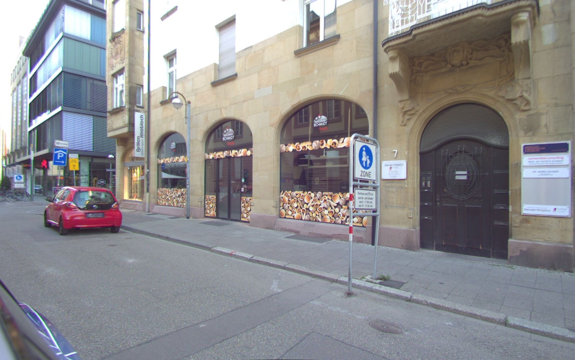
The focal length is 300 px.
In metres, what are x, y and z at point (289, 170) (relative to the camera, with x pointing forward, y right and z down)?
(9.56, 0.20, -0.26)

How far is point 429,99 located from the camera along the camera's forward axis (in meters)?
6.21

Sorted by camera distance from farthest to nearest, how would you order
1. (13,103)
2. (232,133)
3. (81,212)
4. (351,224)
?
(13,103) > (232,133) > (81,212) > (351,224)

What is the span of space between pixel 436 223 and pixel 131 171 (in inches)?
659

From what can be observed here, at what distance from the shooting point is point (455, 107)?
20.1ft

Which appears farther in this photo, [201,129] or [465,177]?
[201,129]

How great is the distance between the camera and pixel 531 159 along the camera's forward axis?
5.08m

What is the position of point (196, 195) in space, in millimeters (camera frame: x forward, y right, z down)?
(11915, -3471, 630)

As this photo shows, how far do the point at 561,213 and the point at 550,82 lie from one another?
208 centimetres

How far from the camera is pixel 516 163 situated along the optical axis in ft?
17.4

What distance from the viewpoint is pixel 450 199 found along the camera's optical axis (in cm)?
613

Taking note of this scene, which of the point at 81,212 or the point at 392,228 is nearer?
the point at 392,228

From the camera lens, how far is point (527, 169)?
5.10m

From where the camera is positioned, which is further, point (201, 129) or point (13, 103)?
point (13, 103)

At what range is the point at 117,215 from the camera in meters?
9.66

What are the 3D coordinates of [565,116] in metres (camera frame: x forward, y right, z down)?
(4.81, 4.55, -0.97)

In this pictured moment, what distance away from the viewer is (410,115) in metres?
6.41

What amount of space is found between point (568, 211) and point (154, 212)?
14.3 m

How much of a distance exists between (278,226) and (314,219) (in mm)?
1188

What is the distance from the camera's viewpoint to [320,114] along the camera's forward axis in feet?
33.0

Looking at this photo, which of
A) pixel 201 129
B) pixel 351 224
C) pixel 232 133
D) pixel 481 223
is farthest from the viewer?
pixel 201 129

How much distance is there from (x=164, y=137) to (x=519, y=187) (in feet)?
43.9

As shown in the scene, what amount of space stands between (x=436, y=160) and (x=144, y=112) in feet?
45.3
